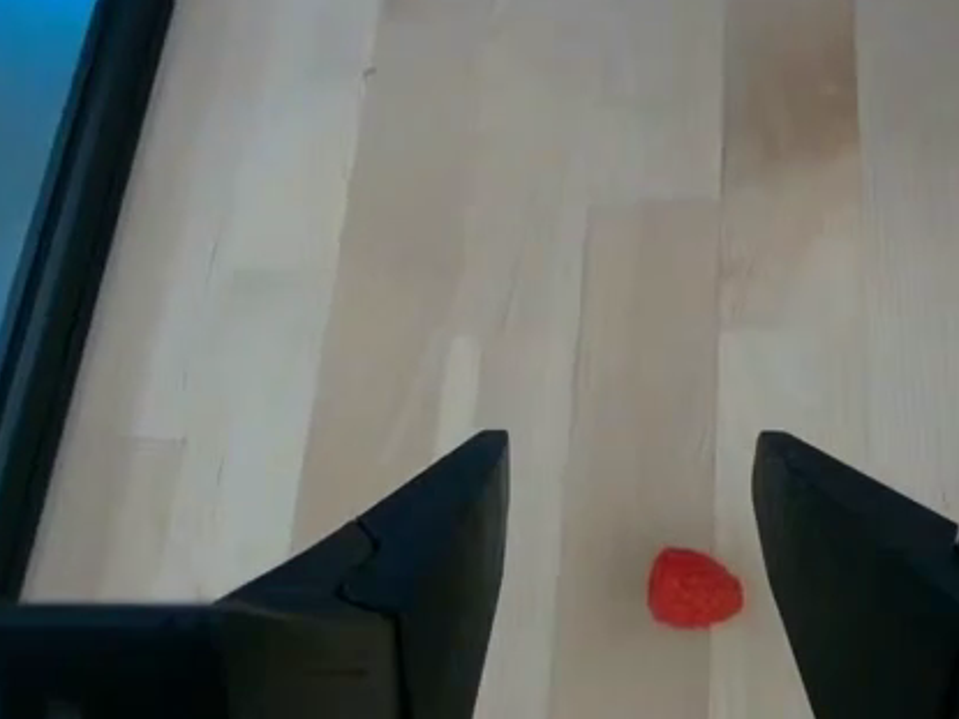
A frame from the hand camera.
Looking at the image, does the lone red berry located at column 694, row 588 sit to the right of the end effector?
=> yes
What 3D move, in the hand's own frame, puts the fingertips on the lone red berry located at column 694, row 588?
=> right: 2.6 cm, down: 8.5 cm, forward: 7.9 cm
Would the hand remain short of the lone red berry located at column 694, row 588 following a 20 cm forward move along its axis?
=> no
